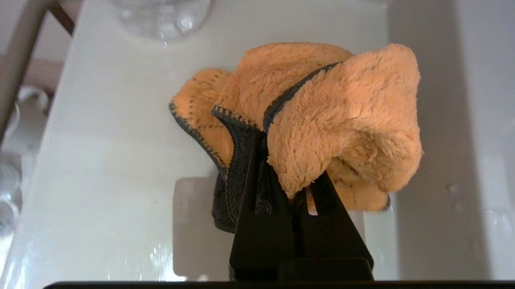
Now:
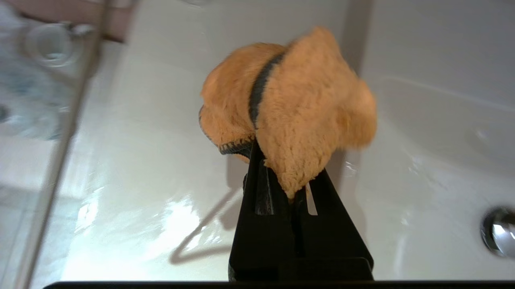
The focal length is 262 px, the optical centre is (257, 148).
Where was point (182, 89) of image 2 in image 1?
[160, 174]
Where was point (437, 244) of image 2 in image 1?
out of view
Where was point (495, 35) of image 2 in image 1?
out of view
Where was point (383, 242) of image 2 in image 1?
out of view
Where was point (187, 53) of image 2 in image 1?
[164, 115]
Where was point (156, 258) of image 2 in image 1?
out of view
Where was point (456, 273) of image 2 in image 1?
out of view
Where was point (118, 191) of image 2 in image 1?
out of view
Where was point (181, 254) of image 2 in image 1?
out of view
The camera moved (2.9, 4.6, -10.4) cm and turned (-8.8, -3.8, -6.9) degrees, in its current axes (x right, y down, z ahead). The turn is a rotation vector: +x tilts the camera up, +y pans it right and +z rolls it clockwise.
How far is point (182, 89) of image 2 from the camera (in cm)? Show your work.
In image 1: (160, 174)
Lens distortion: small
Without the rotation = (160, 174) rotated by (8.8, 3.8, 6.9) degrees = (179, 123)
Disparity in y = 123 − 89 = 34 px
Pixels from centre = 123 − 148 = -25 px
Depth = (focal length × move down − pixels from centre × move ahead) / disparity = (262 × 4.6 − (-25) × (-10.4)) / 34 = (1205.2 − 260) / 34 = 945.2 / 34 = 27.8 cm
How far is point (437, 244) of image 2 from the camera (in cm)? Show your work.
In image 1: out of view, so can't triangulate
Depth ≈ 35.4 cm
